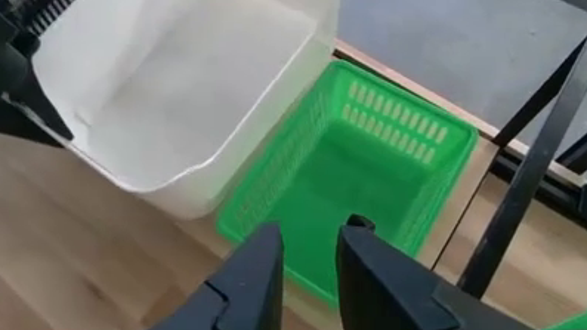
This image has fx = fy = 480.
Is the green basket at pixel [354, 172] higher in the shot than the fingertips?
yes

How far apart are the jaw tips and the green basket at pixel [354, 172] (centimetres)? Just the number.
29.2

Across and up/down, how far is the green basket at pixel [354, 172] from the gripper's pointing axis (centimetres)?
right: 6.1, down: 9.3

